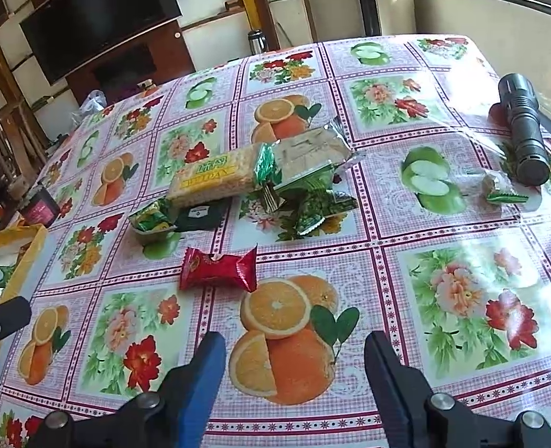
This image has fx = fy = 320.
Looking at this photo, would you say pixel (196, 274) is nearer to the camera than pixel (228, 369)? no
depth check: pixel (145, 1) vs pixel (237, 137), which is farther pixel (145, 1)
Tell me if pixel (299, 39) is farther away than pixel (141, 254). yes
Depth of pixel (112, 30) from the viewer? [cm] approximately 181.3 cm
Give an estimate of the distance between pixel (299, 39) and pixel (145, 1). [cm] approximately 110.7 cm
